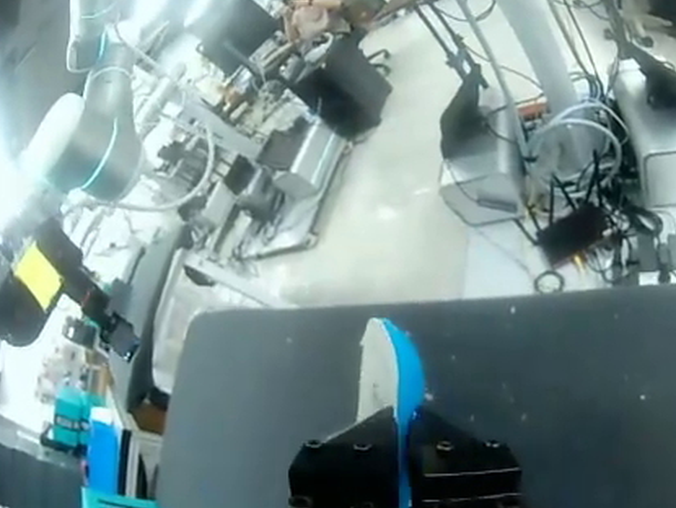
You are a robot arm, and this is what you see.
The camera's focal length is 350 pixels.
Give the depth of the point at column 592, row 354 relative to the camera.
The picture puts the point at column 592, row 354 at a depth of 14.4 cm.
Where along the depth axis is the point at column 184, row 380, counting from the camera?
The depth of the point at column 184, row 380 is 53.3 cm.
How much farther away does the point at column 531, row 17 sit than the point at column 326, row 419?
Along the viewing axis, the point at column 531, row 17 lies beyond the point at column 326, row 419 by 25.9 cm.
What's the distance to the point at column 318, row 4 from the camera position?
The point at column 318, row 4 sits 226.1 cm from the camera.
